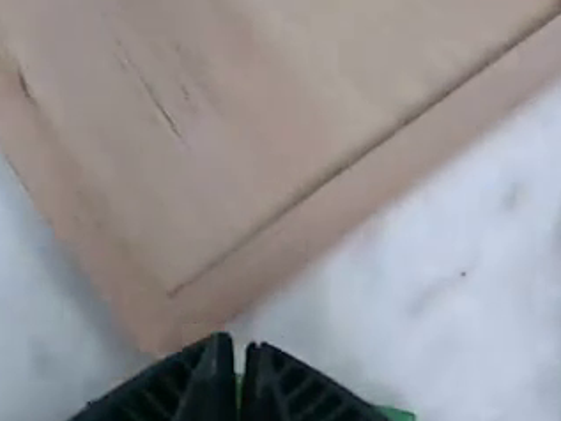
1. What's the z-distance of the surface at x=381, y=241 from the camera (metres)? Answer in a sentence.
The distance from the camera to the surface at x=381, y=241 is 0.175 metres.
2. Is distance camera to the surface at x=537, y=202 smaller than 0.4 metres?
Yes
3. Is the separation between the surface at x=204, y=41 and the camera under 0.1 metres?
No
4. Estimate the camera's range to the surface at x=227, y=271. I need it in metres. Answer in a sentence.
The distance between the lens and the surface at x=227, y=271 is 0.173 metres.
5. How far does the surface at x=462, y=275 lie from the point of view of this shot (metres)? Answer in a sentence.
The depth of the surface at x=462, y=275 is 0.171 metres.
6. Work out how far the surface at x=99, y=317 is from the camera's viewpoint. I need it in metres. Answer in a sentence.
From where the picture was taken, the surface at x=99, y=317 is about 0.176 metres away.
